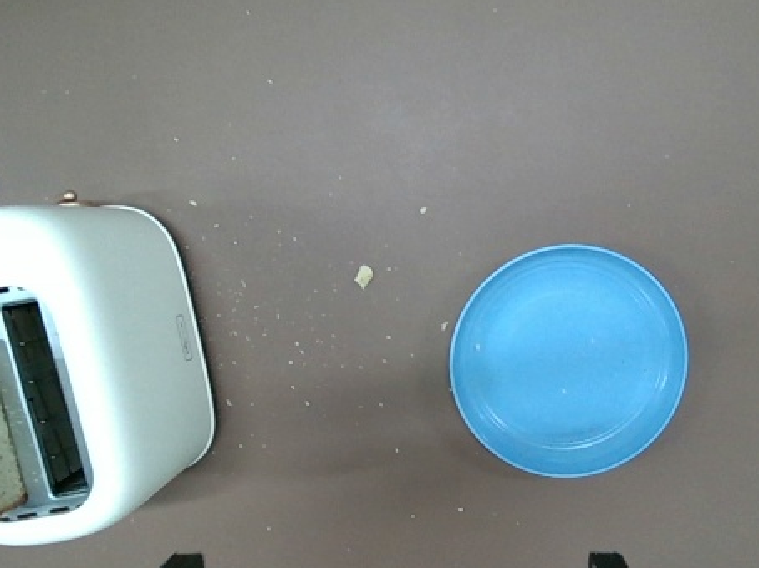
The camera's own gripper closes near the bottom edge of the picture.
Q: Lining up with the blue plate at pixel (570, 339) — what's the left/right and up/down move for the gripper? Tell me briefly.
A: 4.8 in right and 0.5 in up.
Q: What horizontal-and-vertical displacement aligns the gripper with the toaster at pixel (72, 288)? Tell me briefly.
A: The offset is 8.6 in left and 2.4 in up.
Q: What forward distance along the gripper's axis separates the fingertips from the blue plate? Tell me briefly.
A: I'd say 15.4 in.
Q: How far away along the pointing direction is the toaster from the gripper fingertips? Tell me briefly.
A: The toaster: 9.5 in.
